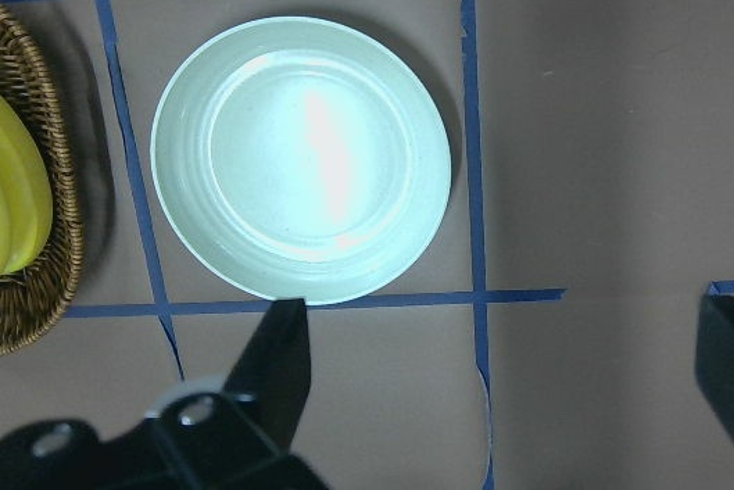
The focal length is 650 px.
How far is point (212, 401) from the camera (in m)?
0.10
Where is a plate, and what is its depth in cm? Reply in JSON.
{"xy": [301, 161], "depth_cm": 44.3}
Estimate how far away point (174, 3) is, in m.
0.42
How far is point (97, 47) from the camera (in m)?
0.43
